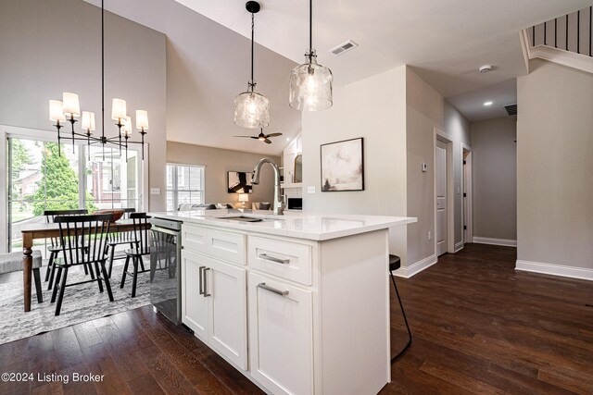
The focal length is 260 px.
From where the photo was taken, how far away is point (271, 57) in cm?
609

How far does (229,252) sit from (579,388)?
203 centimetres

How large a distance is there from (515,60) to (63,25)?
6.49 metres

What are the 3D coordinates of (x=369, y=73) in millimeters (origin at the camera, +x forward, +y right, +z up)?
(3529, 971, 1657)

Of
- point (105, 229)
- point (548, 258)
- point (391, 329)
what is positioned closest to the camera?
point (391, 329)

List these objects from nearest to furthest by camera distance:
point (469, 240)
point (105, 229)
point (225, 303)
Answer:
point (225, 303), point (105, 229), point (469, 240)

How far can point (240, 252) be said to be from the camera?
143 cm

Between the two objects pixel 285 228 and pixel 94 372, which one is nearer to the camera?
pixel 285 228

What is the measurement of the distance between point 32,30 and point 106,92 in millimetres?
1134

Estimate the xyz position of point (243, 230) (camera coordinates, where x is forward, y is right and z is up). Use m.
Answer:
(1.42, -0.29, -0.18)

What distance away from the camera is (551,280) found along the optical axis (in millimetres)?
3188

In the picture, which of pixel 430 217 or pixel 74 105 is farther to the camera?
pixel 430 217

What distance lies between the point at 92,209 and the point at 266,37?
4139mm

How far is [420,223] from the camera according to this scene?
3615mm

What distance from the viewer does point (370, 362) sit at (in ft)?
4.46

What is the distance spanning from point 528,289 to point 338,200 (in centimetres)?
241

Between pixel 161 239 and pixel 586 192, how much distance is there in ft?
15.7

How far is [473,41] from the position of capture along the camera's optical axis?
2.77 metres

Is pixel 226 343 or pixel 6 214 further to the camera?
pixel 6 214

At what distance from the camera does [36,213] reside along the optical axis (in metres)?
4.07

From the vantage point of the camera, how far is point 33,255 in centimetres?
266

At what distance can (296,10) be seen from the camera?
2.32 m

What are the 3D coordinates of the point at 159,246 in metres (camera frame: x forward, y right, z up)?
(2.27, -1.17, -0.42)
